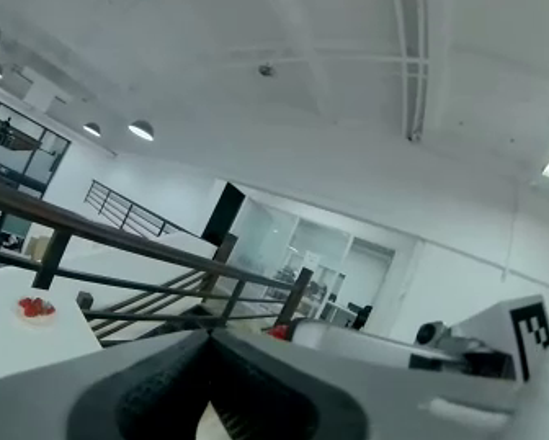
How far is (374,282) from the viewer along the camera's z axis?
5567 mm

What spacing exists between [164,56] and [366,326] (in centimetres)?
633.4

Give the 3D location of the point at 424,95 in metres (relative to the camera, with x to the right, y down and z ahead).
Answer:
(1.833, -1.424, 2.687)

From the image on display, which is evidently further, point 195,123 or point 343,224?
point 343,224

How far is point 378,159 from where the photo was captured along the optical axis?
3667 millimetres

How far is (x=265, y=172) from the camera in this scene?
13.791ft

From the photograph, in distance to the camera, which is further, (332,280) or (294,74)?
(332,280)

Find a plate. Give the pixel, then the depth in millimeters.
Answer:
[35,319], 435 millimeters

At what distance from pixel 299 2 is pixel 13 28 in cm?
570.3

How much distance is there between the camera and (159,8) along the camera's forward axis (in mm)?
2601

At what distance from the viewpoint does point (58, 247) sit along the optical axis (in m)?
0.683

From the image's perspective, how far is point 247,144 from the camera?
14.512ft

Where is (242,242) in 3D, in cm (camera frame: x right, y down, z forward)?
(-79.4, 58.7, 627.1)

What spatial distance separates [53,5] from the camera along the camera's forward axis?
2224mm

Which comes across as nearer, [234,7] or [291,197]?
[234,7]

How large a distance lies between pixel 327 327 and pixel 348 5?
3.207m

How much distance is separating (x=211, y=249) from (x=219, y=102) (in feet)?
9.589

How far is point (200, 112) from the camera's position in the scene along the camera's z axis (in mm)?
4939
